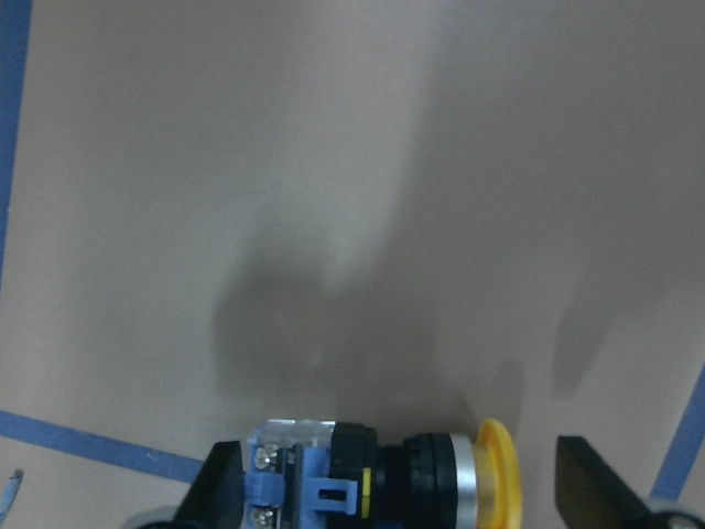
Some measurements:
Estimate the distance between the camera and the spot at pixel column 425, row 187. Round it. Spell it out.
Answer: sixteen centimetres
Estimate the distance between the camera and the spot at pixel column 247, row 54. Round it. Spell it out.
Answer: sixteen centimetres
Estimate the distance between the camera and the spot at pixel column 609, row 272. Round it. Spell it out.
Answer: sixteen centimetres
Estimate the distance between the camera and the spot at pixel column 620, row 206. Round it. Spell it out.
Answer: sixteen centimetres
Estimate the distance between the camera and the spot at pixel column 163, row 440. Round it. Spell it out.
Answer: eighteen centimetres
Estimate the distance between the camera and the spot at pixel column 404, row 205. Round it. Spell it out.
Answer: sixteen centimetres
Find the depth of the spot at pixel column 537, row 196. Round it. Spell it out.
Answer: sixteen centimetres
